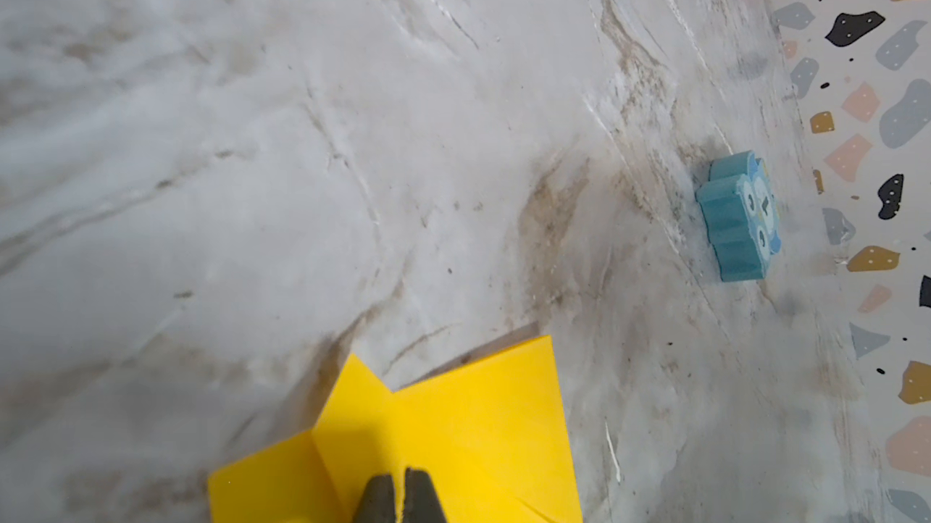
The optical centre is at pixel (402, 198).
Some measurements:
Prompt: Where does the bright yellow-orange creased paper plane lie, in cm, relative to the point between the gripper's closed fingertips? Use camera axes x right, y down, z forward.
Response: (2.0, -0.6, 2.3)

